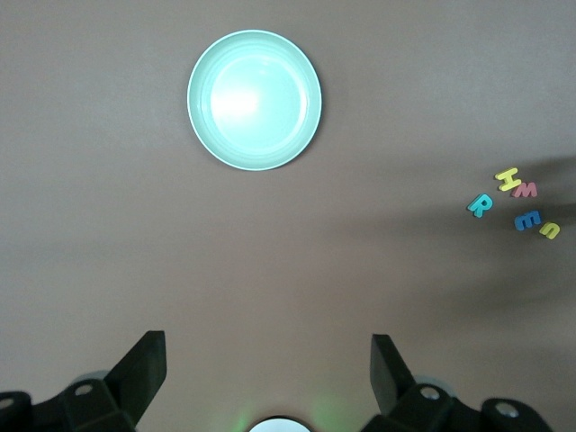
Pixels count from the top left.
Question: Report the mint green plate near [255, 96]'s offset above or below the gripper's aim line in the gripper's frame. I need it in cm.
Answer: up 21.7

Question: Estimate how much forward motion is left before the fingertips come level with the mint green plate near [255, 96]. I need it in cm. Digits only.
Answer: 38.8

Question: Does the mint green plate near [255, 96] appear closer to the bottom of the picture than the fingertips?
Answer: no

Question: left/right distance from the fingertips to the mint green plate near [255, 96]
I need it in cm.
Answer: left 4.5

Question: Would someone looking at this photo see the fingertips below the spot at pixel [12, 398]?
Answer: no

